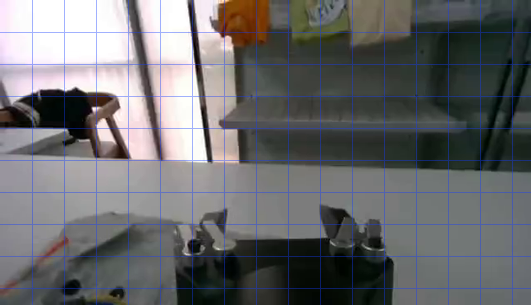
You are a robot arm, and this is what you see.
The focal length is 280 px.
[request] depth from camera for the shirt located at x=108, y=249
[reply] 29.2 cm.
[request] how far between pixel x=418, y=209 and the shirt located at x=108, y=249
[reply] 39.9 cm.
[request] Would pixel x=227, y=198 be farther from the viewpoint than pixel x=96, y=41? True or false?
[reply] False.
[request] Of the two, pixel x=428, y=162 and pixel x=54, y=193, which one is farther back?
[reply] Pixel x=428, y=162.
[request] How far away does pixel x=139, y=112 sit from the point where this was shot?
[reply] 189.9 cm.
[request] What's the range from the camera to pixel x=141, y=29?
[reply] 165.7 cm.
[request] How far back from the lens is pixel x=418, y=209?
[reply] 39.1 cm.
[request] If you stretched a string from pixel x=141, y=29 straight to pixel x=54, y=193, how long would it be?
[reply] 150.7 cm.
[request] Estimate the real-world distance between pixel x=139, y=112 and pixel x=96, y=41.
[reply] 51.3 cm.
